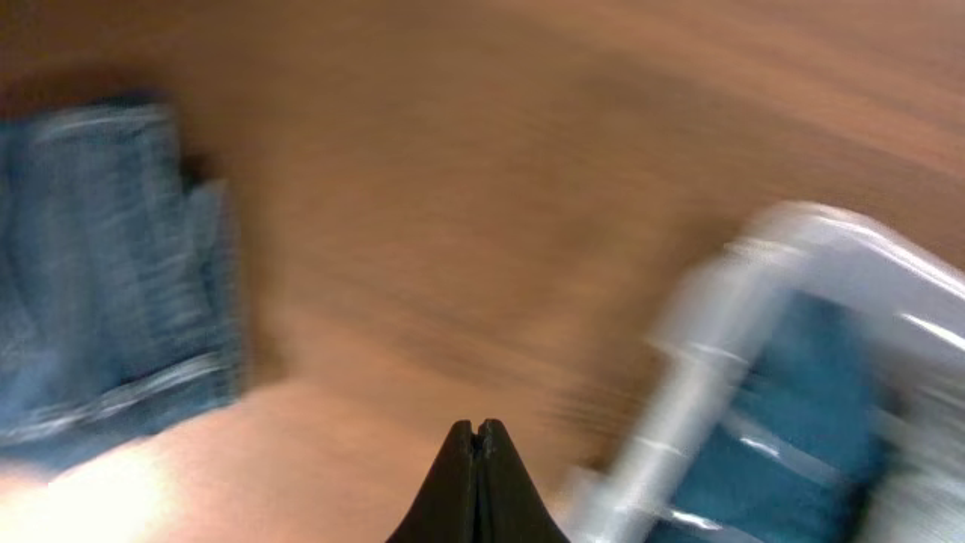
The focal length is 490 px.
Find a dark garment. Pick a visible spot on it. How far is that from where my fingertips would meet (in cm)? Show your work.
Where the fingertips would meet: pixel (479, 446), depth ~ 9.5 cm
Dark garment: pixel (122, 338), depth ~ 32.4 cm
Ahead = object depth - fingertip depth = 32.4 - 9.5 = 22.9 cm
Right of the fingertips ~ -24.0 cm
Down from the fingertips ~ 1.0 cm
Distance = sqrt(ahead**2 + right**2 + down**2) = sqrt(22.9**2 + (-24.0)**2 + 1.0**2) = 33.2 cm
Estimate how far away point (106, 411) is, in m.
0.323
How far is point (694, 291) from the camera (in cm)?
37.0
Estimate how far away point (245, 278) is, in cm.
37.5
